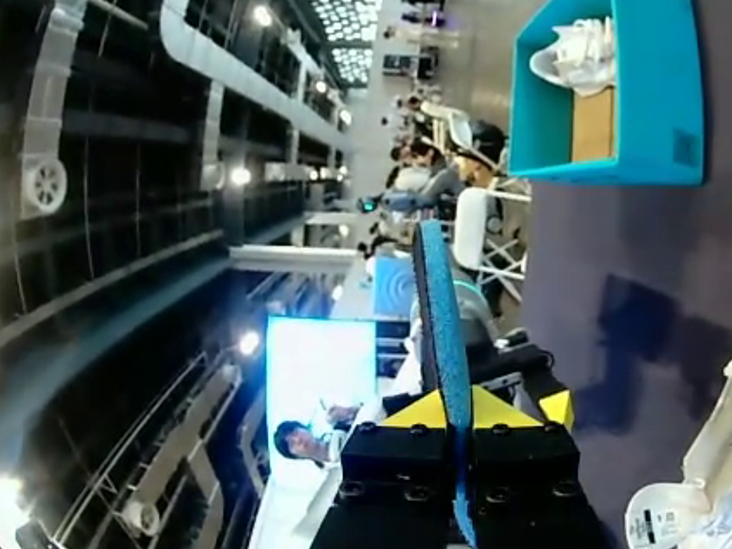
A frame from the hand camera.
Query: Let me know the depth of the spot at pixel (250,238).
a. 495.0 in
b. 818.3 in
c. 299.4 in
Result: c
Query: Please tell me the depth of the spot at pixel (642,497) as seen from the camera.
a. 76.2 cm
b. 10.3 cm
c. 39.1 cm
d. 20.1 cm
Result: d
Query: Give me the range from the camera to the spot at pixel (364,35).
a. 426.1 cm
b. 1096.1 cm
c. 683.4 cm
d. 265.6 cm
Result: c
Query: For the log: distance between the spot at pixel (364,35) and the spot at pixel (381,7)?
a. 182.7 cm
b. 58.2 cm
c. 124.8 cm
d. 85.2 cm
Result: d
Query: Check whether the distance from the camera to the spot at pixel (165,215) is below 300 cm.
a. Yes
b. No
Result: b
